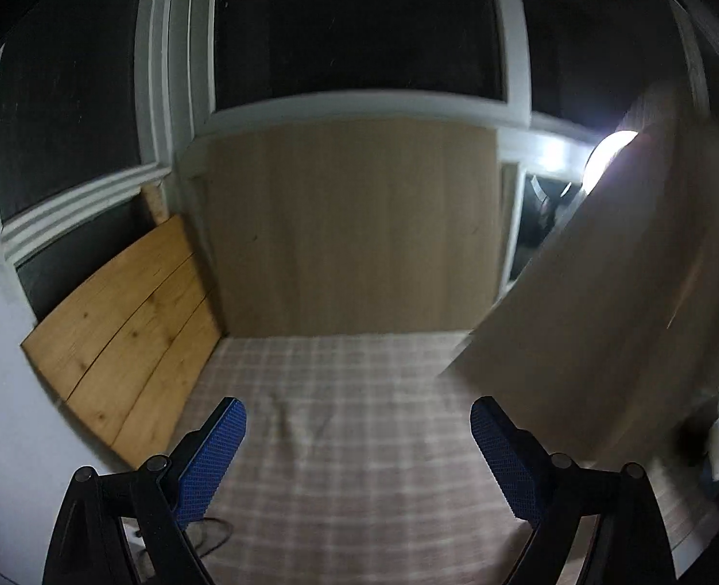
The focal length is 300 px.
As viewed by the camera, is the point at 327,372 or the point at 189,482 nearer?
the point at 189,482

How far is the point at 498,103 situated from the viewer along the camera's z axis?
0.439m

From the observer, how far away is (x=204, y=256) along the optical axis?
21.41 inches

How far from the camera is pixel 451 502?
0.301 m

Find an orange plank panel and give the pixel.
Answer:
[126,335]

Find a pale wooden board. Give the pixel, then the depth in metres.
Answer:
(353, 229), 0.516 metres

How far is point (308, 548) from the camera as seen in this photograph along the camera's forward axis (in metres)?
0.246

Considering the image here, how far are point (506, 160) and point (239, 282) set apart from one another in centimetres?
58.1

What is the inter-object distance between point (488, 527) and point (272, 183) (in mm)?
621

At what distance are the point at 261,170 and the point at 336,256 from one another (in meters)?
0.208

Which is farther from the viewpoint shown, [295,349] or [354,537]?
[295,349]

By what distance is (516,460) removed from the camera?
0.221 feet

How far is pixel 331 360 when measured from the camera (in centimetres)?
54.1

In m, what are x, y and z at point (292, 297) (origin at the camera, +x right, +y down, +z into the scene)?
(-0.129, 0.008, 0.562)

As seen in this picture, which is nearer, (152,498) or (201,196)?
(152,498)

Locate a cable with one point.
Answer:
[208, 534]

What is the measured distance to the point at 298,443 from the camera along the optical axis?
1.259 ft

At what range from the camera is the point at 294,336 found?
23.65 inches

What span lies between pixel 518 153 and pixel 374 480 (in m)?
0.626

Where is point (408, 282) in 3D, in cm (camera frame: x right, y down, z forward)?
(9.2, -1.9, 55.1)

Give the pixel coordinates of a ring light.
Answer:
(604, 156)
